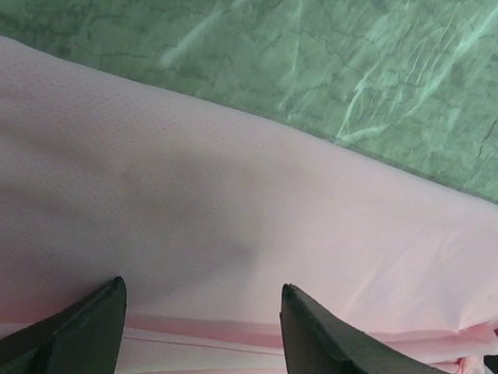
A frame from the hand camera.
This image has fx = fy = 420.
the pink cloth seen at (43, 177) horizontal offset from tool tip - 4.6 centimetres to the left
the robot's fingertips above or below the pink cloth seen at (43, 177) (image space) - below
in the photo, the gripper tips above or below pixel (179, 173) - below
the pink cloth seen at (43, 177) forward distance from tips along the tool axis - 1.1 centimetres
